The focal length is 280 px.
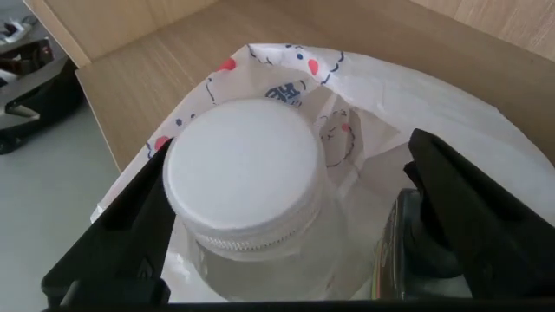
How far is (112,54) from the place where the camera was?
1.440ft

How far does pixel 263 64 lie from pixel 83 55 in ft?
1.078

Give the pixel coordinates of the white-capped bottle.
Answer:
(243, 165)

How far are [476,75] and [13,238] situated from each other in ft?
4.860

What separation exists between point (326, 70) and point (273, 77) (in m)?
0.063

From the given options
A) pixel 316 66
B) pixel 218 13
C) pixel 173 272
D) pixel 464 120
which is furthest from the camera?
pixel 218 13

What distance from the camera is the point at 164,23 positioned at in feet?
1.512

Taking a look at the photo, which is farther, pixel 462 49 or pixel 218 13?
pixel 218 13

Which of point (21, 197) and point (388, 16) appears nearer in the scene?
point (388, 16)

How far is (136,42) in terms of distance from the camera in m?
0.449

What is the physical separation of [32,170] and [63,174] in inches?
6.17

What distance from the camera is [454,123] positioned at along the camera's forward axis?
0.182m

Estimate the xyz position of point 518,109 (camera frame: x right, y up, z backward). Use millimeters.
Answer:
(258, 49, -300)

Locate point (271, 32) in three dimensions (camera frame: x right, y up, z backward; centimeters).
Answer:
(-0.6, 18.3, -42.3)

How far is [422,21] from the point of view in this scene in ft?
1.348

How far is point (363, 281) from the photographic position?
21.1cm

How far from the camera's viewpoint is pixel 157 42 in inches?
17.33

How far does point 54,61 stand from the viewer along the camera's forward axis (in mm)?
1297
